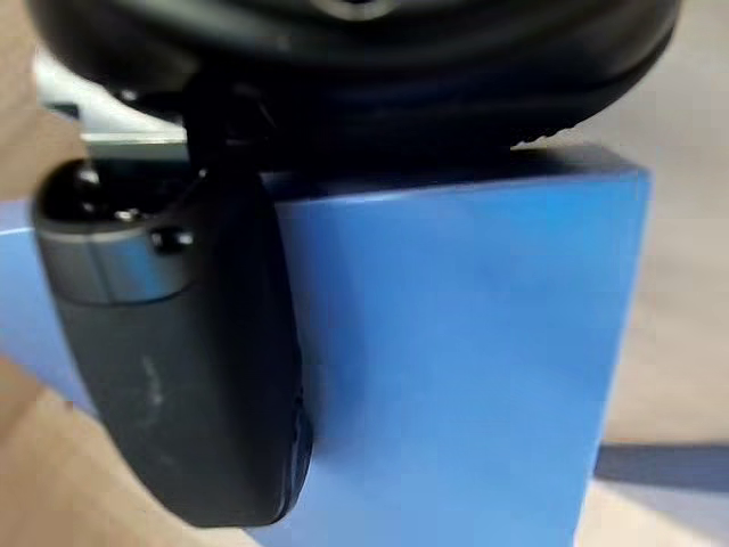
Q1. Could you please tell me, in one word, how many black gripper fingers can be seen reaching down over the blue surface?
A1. One

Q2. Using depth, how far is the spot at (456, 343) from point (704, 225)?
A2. roughly 181 mm

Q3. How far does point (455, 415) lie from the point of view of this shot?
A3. roughly 81 mm

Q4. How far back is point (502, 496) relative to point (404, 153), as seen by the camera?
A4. roughly 36 mm

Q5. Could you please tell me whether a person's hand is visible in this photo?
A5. No, none is visible.

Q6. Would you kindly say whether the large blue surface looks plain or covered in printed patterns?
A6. It looks plain.

